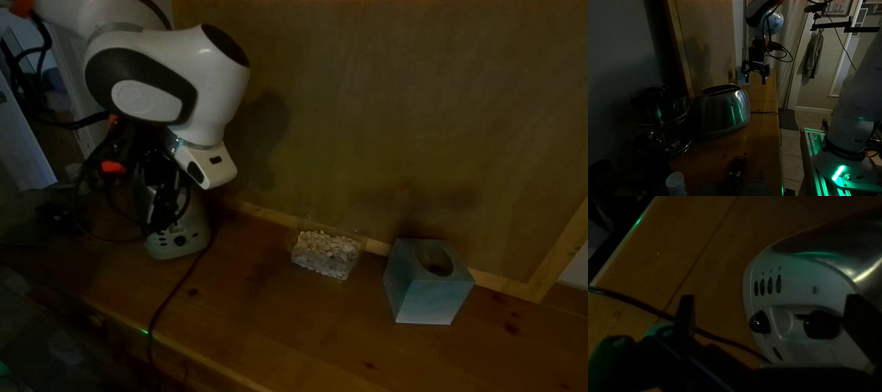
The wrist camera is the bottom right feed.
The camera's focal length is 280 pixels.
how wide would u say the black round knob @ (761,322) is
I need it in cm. ~2.1 cm
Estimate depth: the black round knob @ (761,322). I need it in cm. ~27.3 cm
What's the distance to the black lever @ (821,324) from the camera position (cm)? ~19.7 cm
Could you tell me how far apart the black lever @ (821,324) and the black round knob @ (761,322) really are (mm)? ~83 mm
